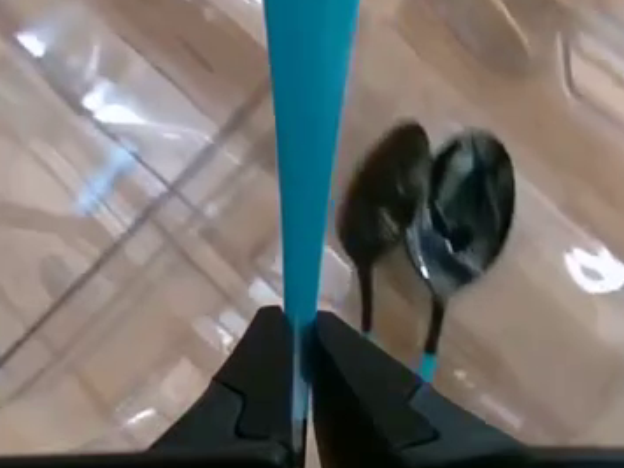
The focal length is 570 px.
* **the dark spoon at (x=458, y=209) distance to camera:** 24.1 centimeters
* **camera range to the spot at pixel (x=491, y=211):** 24.1 centimeters
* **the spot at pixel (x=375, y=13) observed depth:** 27.5 centimeters
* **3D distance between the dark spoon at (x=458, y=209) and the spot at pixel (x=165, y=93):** 15.3 centimeters
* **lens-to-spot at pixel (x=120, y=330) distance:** 27.1 centimeters
